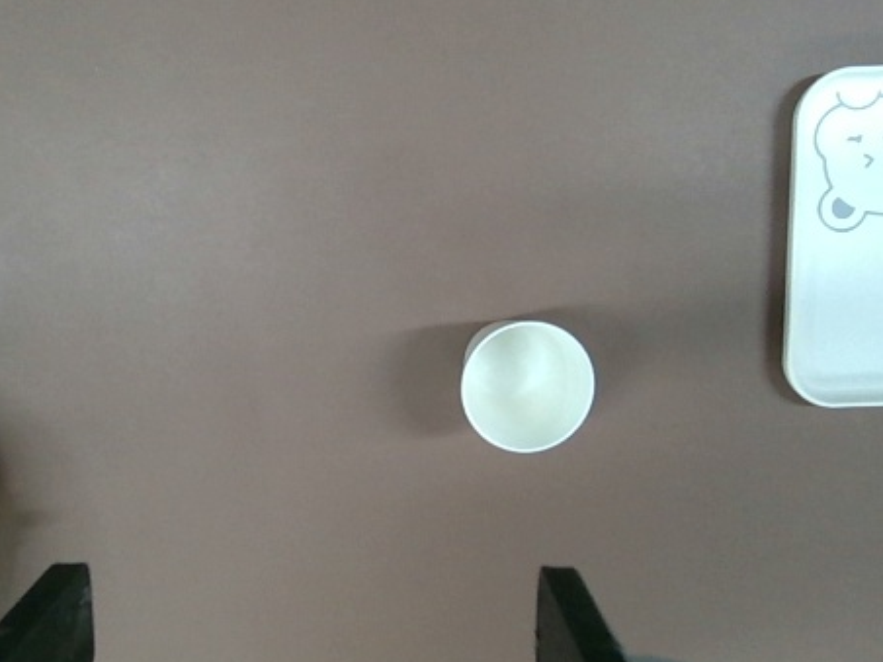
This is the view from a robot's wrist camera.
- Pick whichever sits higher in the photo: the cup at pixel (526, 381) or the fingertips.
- the cup at pixel (526, 381)
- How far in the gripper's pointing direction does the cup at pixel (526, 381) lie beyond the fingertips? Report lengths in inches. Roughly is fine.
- around 14 inches
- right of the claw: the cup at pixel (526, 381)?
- yes
